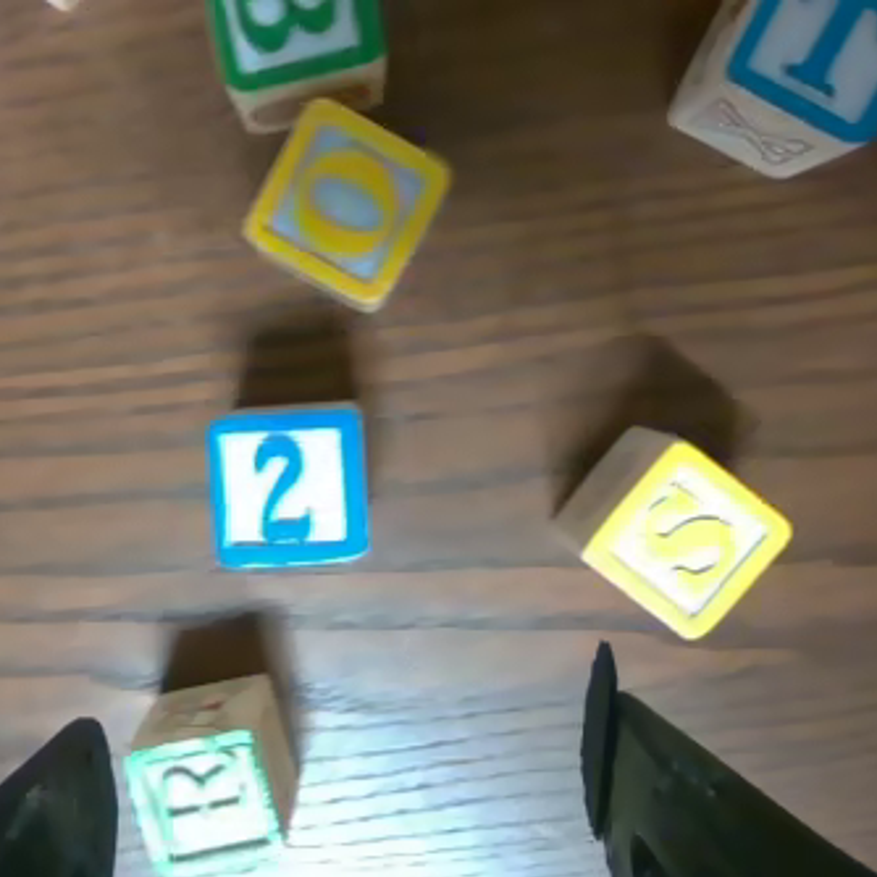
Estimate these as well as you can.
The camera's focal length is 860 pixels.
Is the fingertip distance to the block at (350, 198) shorter than 6.3 centimetres? Write 1 for yes and 0 for no.
Answer: 0
Is the gripper lined up with the blue-printed cube at (284, 455) to within 3 centimetres? Write 1 for yes and 0 for no.
Answer: 1
After a 20 centimetres push forward along its pointing axis, is the end effector still shy of the blue-printed cube at (284, 455)? Write 1 for yes and 0 for no.
Answer: 0
